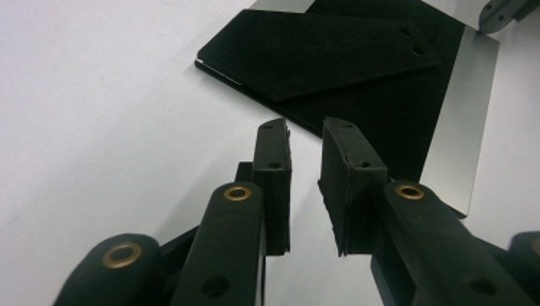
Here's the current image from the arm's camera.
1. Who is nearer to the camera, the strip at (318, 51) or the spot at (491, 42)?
The strip at (318, 51)
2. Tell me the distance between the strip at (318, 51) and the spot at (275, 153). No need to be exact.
117 millimetres
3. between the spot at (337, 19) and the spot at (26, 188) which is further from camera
The spot at (337, 19)
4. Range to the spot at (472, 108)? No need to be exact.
194 millimetres
